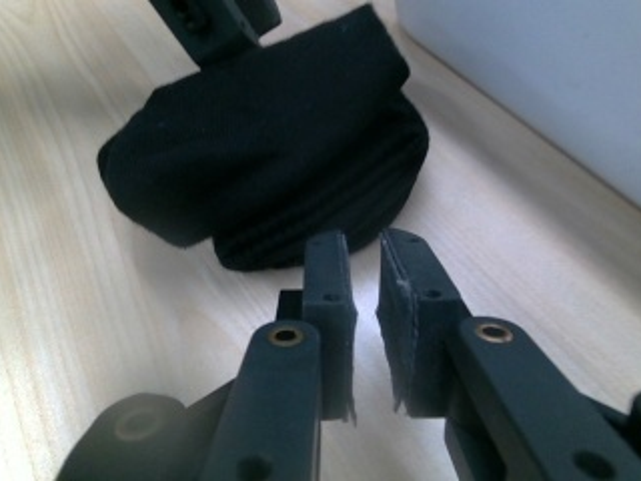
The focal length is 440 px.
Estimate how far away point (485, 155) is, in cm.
16.4
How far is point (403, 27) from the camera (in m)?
0.20
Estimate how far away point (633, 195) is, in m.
0.14
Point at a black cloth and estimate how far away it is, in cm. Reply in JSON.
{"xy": [267, 155], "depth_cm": 13.3}
